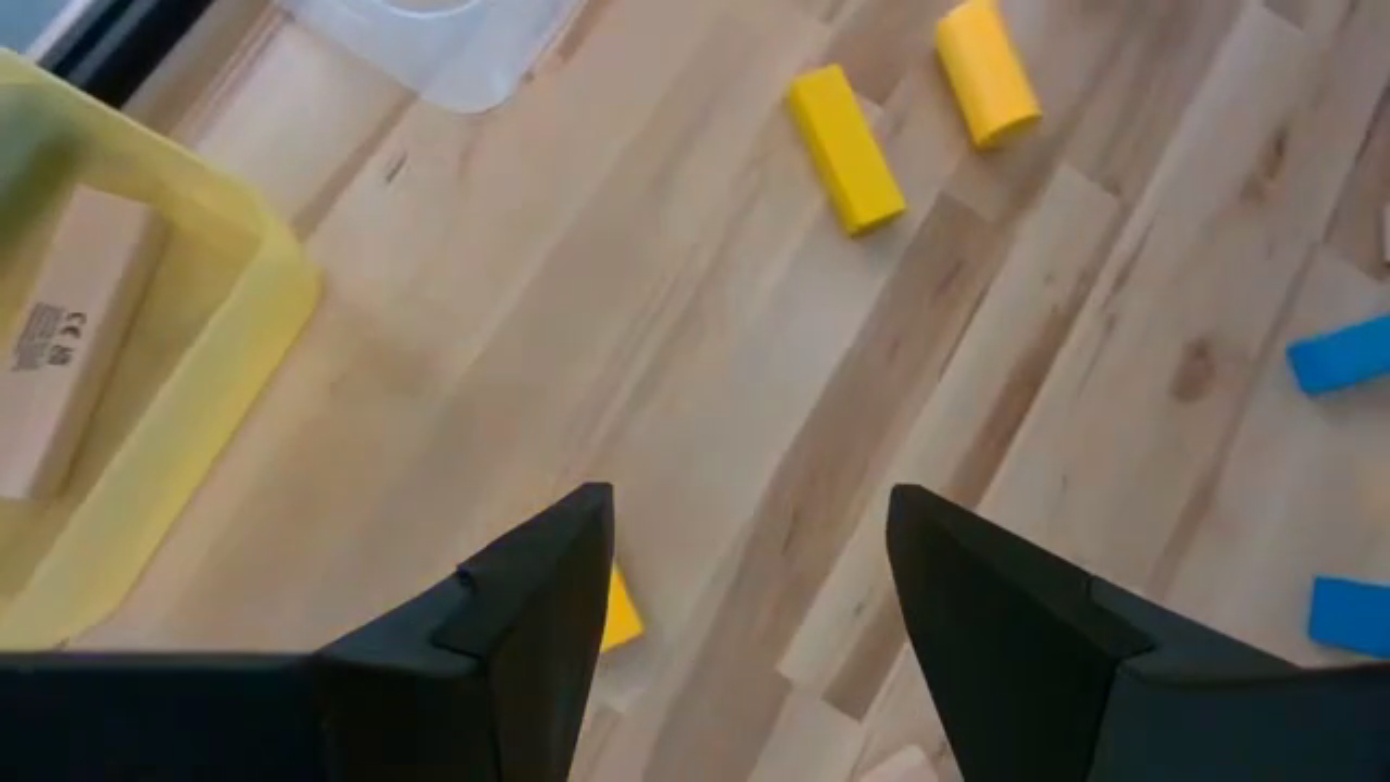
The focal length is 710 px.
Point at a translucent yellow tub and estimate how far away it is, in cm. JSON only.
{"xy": [253, 268], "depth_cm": 22.8}
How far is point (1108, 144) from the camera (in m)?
0.35
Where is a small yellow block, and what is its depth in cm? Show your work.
Pixel: (832, 122)
Opposite edges: (808, 73), (879, 224)
Size in pixels = √((879 - 808)² + (224 - 73)²) = 167 px
Real size ≈ 7.7 cm
Depth = focal length · real size / size in pixels = 710 · 7.7 / 167 = 32.7 cm
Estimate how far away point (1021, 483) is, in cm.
32.2
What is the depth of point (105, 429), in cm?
27.8
